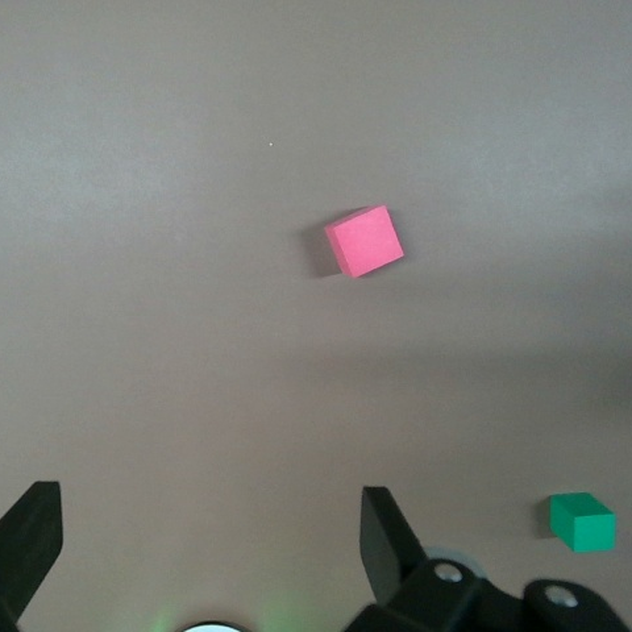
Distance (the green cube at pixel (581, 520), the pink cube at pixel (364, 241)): 17.3 inches
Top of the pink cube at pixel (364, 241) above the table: 2.3 inches
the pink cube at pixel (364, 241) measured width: 2.5 inches
